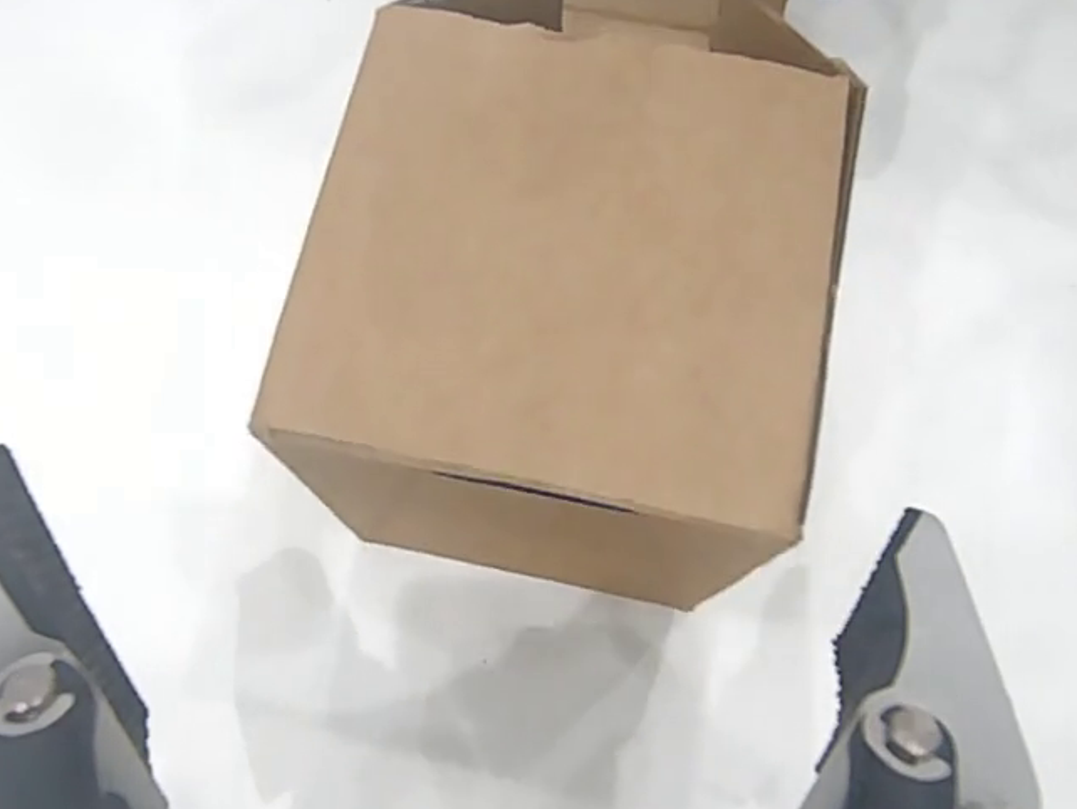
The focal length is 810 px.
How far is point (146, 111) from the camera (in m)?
0.23
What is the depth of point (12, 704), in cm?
7.5
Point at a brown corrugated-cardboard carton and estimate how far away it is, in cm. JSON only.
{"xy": [552, 333], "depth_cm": 11.9}
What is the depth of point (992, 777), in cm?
8.3
